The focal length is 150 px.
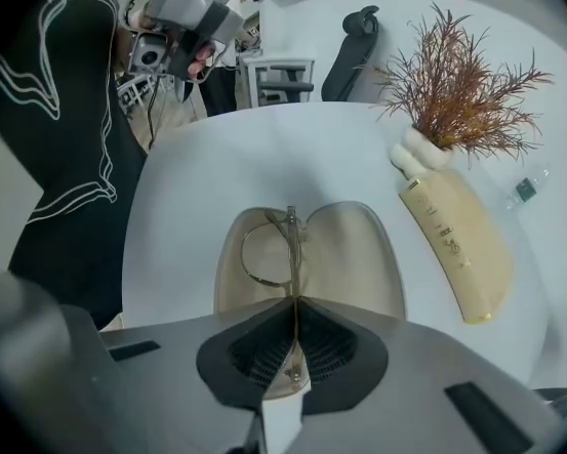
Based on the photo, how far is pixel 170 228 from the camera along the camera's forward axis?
195 millimetres

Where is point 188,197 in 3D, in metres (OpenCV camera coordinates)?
(-0.146, -0.044, 0.217)

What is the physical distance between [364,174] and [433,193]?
0.112 metres

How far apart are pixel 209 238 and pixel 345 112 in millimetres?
445

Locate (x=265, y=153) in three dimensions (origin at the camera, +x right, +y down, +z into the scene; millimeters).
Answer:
(-34, -130, 257)

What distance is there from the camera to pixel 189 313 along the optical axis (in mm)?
148

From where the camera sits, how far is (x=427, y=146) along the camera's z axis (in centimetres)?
16.3

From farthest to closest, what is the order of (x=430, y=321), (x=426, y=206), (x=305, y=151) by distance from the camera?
1. (x=305, y=151)
2. (x=426, y=206)
3. (x=430, y=321)

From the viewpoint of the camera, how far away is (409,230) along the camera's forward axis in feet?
0.601

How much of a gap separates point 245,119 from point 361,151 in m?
0.270

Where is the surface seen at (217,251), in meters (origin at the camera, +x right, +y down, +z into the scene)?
(-0.079, 0.029, 0.179)

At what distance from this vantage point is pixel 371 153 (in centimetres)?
26.1

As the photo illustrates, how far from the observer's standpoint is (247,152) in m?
0.260

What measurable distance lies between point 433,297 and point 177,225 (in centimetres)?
35.6

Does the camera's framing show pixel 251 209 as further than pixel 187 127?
No

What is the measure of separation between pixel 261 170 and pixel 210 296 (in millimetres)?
190

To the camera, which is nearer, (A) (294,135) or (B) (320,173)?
(B) (320,173)

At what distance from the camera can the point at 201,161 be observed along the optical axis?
0.830 ft

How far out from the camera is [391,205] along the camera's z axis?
0.203 metres

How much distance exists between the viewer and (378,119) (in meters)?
0.336

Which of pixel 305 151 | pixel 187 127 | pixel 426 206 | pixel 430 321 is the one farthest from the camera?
pixel 187 127

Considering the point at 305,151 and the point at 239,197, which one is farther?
the point at 305,151
